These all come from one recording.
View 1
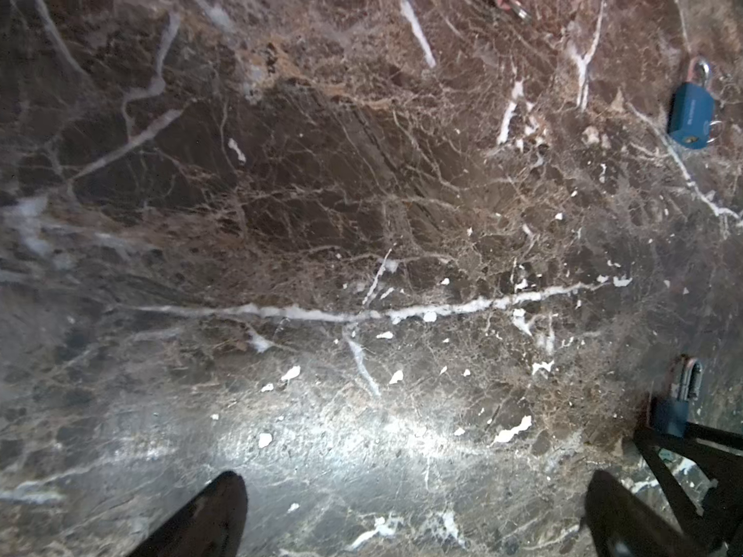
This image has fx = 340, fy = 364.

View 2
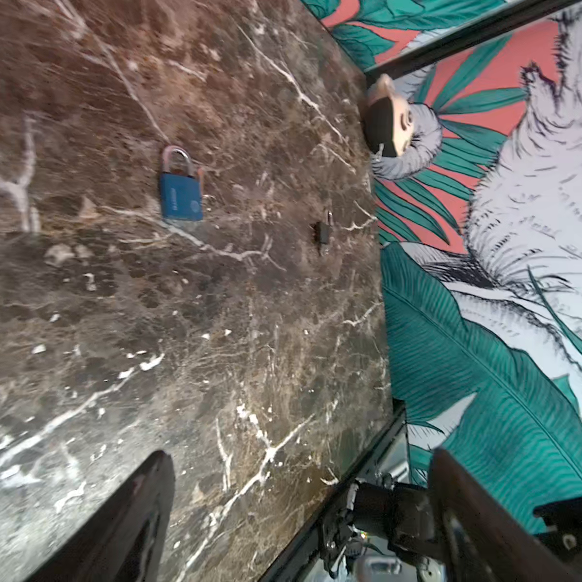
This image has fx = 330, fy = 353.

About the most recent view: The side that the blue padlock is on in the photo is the left.
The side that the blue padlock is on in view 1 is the right.
